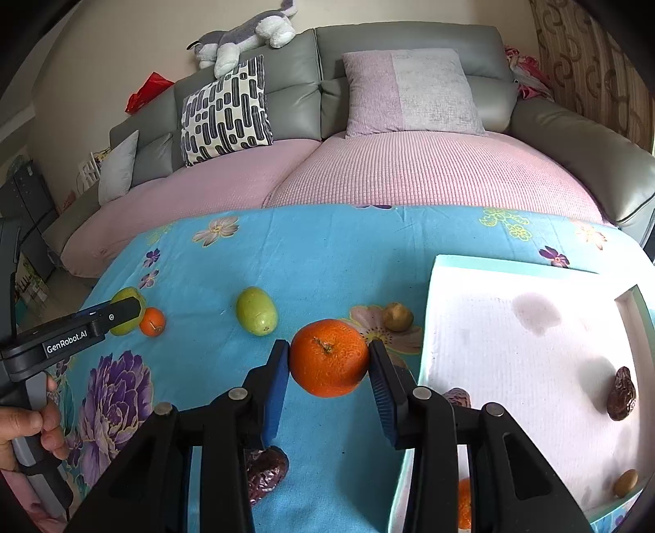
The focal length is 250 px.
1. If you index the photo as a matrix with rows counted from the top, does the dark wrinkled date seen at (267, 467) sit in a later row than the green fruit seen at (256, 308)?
Yes
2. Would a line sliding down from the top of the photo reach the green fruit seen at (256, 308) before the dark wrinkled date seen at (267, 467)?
Yes
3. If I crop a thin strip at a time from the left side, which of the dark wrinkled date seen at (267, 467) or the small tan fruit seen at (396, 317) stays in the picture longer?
The small tan fruit
